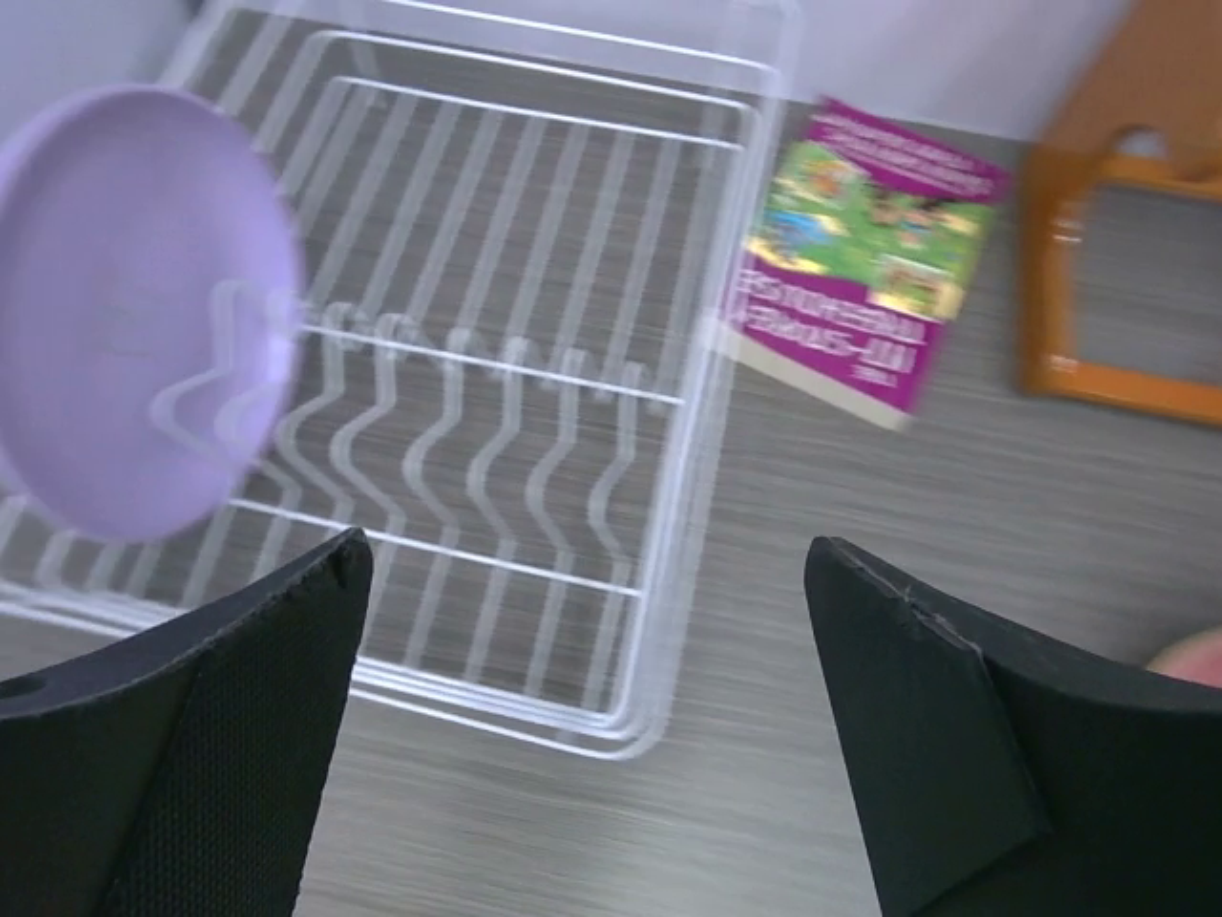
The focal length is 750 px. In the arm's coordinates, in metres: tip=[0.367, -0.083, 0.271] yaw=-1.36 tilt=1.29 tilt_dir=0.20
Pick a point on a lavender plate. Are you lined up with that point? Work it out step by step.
Lavender plate: at (149, 253)
Going straight down, the gripper lands at: (591, 699)
Gap right in the picture ≈ -0.197 m
Gap up in the picture ≈ 0.178 m
Picture right, in the arm's axes = (cos(yaw), sin(yaw)) = (cos(-1.36), sin(-1.36)) = (0.209, -0.978)
Picture up, in the arm's axes = (-sin(yaw), cos(yaw)) = (0.978, 0.209)
Move = gap right × picture right + gap up × picture up = -0.197 × (0.209, -0.978) + 0.178 × (0.978, 0.209) = (0.133, 0.230) m
Target = tip + move = (0.367, -0.083) + (0.133, 0.230) = (0.500, 0.147) m
Distance to move = √(0.133² + 0.230²) = 0.266 m
Lined up (within 0.02 m)? 0.266 ≥ 0.02, so no
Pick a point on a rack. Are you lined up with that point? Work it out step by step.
Rack: at (524, 220)
Going straight down, the gripper lands at: (591, 699)
Gap right in the picture ≈ -0.044 m
Gap up in the picture ≈ 0.293 m
Picture right, in the arm's axes = (cos(yaw), sin(yaw)) = (cos(-1.36), sin(-1.36)) = (0.209, -0.978)
Picture up, in the arm's axes = (-sin(yaw), cos(yaw)) = (0.978, 0.209)
Move = gap right × picture right + gap up × picture up = -0.044 × (0.209, -0.978) + 0.293 × (0.978, 0.209) = (0.277, 0.104) m
Target = tip + move = (0.367, -0.083) + (0.277, 0.104) = (0.644, 0.021) m
Distance to move = √(0.277² + 0.104²) = 0.296 m
Lined up (within 0.02 m)? 0.296 ≥ 0.02, so no
